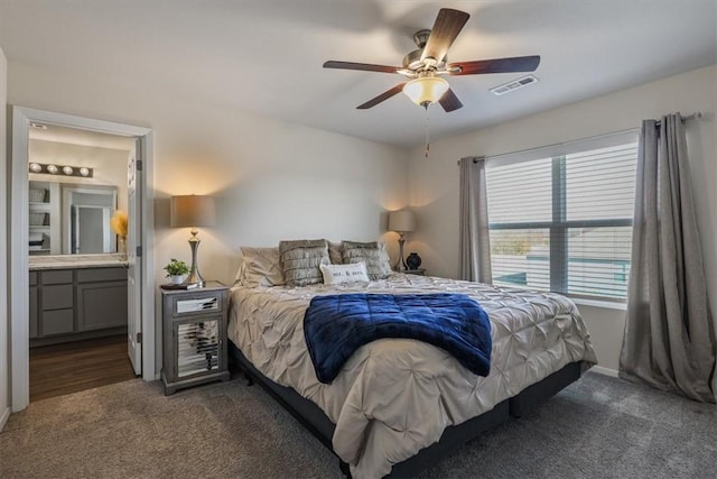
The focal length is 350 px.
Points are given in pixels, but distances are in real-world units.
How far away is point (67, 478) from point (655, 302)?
13.1 feet

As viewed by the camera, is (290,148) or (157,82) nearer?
(157,82)

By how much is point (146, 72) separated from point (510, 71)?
2620 mm

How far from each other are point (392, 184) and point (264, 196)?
6.27 feet

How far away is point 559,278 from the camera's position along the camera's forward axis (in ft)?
11.5

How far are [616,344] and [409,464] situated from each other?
102 inches

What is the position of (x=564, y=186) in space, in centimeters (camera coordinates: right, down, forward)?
(204, -52, 345)

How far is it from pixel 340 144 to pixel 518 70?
2536mm

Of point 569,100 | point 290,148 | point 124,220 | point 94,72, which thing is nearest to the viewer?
point 94,72

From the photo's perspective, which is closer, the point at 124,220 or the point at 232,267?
the point at 232,267

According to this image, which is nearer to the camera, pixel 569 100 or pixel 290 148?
pixel 569 100

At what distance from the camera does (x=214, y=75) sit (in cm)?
273

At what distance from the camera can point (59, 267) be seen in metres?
3.97

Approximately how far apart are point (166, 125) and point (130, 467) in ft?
8.47

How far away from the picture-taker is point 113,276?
14.1 ft

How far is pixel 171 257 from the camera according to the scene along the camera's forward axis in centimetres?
309

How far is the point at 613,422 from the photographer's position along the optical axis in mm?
2260

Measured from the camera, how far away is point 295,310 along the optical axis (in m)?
2.19

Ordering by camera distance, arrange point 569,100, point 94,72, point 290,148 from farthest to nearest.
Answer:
point 290,148, point 569,100, point 94,72

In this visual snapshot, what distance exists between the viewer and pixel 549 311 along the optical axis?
2.31 metres

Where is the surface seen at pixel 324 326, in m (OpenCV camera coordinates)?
(-0.18, 0.45, 1.79)

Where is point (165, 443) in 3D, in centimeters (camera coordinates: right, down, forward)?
(-113, 119, 203)

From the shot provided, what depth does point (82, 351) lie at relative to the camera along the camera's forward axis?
3.77 metres
